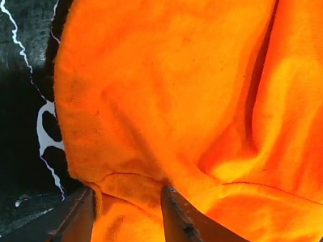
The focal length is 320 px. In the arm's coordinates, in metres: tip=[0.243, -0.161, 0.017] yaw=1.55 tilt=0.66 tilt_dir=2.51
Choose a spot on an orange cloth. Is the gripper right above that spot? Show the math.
Orange cloth: pixel (193, 80)
Where the gripper would land: (120, 190)
Offset right in the picture ≈ 0.038 m
Offset up in the picture ≈ 0.052 m
Picture right, in the arm's axes = (cos(yaw), sin(yaw)) = (cos(1.55), sin(1.55)) = (0.021, 1.000)
Picture up, in the arm's axes = (-sin(yaw), cos(yaw)) = (-1.000, 0.021)
Move = offset right * picture right + offset up * picture up = 0.038 * (0.021, 1.000) + 0.052 * (-1.000, 0.021) = (-0.051, 0.039) m
Goal = tip + move = (0.243, -0.161) + (-0.051, 0.039) = (0.192, -0.122) m
Length of the move = sqrt((-0.051)^2 + 0.039^2) = 0.064 m
Lined up (within 0.02 m)? 0.064 >= 0.02, so no
